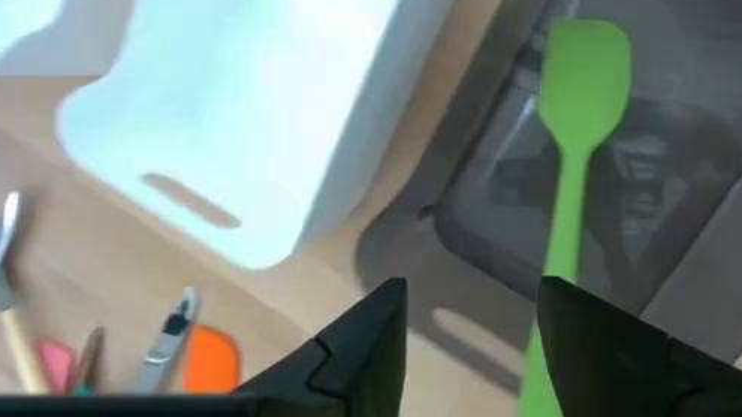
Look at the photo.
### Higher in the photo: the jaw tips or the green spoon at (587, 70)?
The green spoon at (587, 70)

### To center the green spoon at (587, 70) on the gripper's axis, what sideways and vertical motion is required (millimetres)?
Right 65 millimetres / up 41 millimetres

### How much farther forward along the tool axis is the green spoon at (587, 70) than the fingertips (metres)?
0.141 metres

